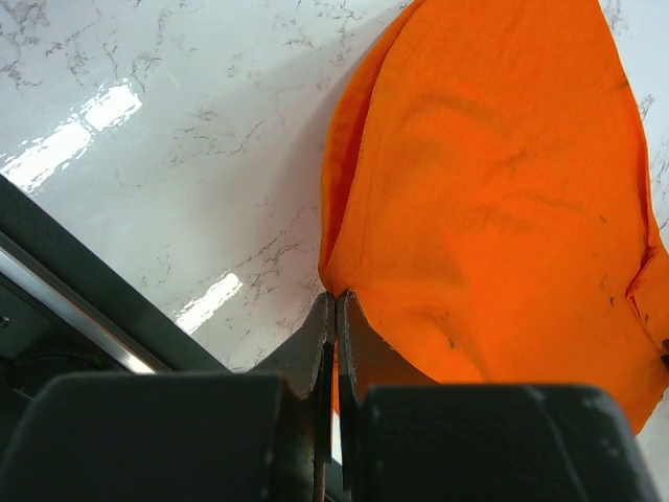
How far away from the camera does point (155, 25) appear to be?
0.734 feet

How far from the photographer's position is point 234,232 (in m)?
0.268

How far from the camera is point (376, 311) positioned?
1.011ft

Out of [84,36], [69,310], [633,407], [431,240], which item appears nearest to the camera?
[84,36]

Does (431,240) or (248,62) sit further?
(431,240)

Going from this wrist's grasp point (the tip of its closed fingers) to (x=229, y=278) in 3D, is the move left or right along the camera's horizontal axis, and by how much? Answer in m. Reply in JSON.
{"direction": "left", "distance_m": 0.072}

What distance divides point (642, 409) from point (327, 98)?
1.947 ft

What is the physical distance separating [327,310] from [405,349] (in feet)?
0.727

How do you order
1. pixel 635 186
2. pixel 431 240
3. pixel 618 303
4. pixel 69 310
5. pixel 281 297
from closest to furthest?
pixel 69 310, pixel 281 297, pixel 431 240, pixel 635 186, pixel 618 303

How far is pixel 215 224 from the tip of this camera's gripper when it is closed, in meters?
0.141

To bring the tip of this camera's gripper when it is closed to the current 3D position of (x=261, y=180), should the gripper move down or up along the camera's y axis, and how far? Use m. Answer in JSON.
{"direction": "up", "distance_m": 0.066}

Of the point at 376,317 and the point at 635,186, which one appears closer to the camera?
the point at 376,317

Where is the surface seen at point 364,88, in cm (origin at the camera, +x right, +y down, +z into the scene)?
(1.5, -10.6, 26.5)

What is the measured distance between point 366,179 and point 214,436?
25.6 cm

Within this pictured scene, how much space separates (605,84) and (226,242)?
0.375 metres

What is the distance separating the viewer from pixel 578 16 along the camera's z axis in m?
0.349

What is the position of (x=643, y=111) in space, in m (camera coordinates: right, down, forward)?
(0.316, -0.147, 0.422)

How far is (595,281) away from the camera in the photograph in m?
0.446

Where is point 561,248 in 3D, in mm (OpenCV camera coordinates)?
(222, -4, 408)

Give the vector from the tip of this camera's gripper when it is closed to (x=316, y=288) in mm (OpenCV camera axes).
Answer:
(-16, 7, 152)

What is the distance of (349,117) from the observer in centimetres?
26.1

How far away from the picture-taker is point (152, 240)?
0.811 ft

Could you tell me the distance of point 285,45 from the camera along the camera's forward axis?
0.839 feet

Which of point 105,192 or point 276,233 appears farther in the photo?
point 276,233

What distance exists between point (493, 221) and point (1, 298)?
348 mm

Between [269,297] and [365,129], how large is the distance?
132mm

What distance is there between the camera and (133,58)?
0.731ft
